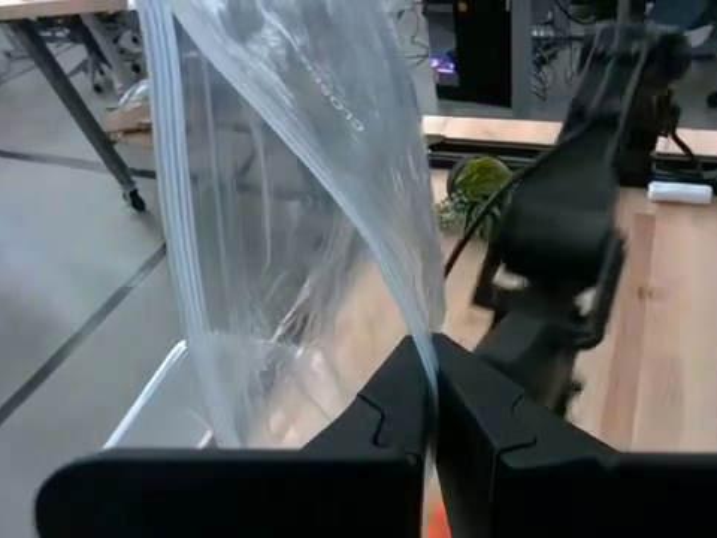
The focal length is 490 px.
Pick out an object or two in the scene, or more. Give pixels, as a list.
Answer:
- clear crinkly plastic bag (293, 196)

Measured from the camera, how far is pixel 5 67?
486.6 cm

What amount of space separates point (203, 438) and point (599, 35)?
1.741 feet

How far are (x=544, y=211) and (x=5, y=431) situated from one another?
6.803 ft

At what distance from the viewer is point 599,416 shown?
494 millimetres

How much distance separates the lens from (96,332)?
2012 mm

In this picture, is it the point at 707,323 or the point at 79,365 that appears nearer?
the point at 707,323

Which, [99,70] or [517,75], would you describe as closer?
[517,75]

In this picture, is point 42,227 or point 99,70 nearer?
point 42,227

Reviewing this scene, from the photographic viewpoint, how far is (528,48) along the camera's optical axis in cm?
228.6

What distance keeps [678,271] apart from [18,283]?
2707 millimetres

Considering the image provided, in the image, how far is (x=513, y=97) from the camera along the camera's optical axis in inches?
98.53

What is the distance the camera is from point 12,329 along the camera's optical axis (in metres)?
2.145

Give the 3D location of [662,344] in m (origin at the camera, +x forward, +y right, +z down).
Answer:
(0.534, 0.350, 0.087)

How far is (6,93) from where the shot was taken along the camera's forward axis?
172.70 inches

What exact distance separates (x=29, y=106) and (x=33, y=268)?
232.6cm

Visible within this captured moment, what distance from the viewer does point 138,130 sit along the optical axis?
7.331 ft

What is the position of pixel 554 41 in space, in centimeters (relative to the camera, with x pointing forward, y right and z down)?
(269.9, 112.3, -130.2)
